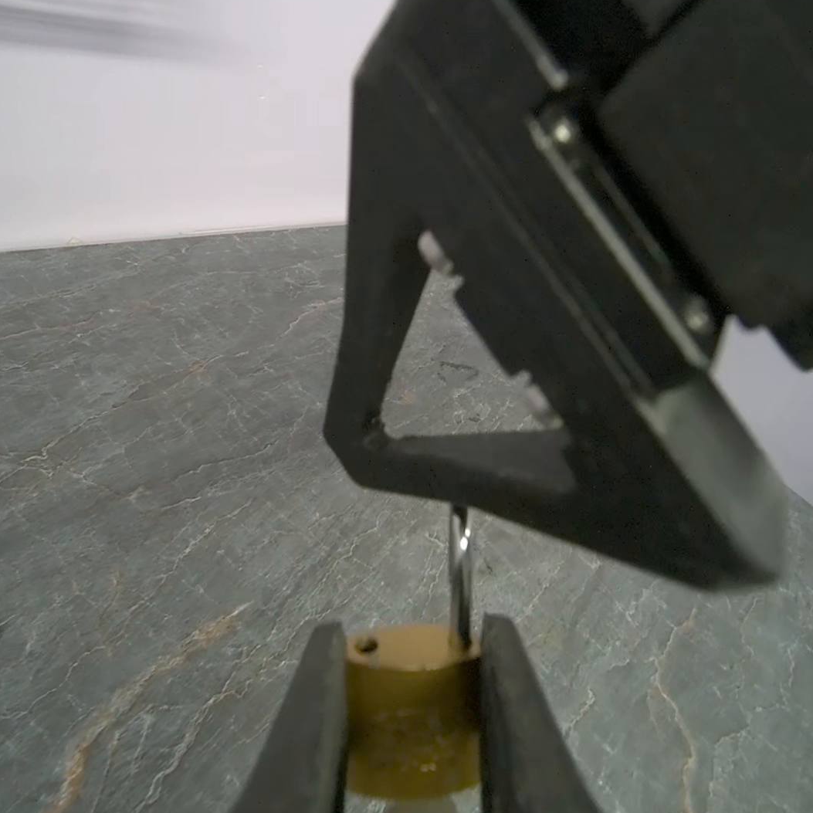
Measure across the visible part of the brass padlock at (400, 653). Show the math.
Physical size ≈ 2.1 cm
Opposite edges: (347, 653), (479, 653)
Size in the image = 479 - 347 = 132 px
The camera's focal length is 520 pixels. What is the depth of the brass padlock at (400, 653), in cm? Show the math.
Distance from the camera = focal length × physical size / size in the image = 520 × 2.1 / 132 = 8.3 cm
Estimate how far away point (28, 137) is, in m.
0.484
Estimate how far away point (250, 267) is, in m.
0.577
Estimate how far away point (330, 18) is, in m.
0.594
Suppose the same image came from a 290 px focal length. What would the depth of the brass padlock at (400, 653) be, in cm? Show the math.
Distance from the camera = focal length × physical size / size in the image = 290 × 2.1 / 132 = 4.6 cm
